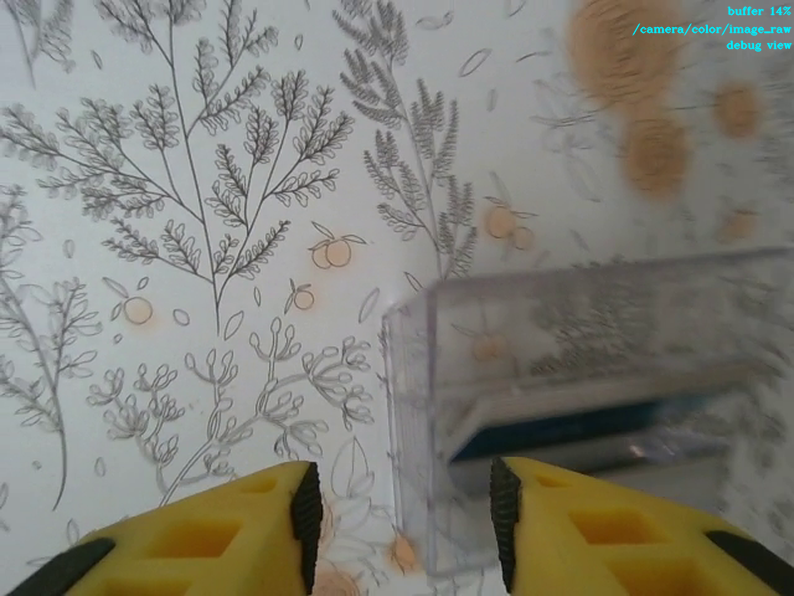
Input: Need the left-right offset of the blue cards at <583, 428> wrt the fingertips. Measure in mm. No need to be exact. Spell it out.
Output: right fifty millimetres
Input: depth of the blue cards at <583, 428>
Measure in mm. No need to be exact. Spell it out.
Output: one hundred thirty-four millimetres
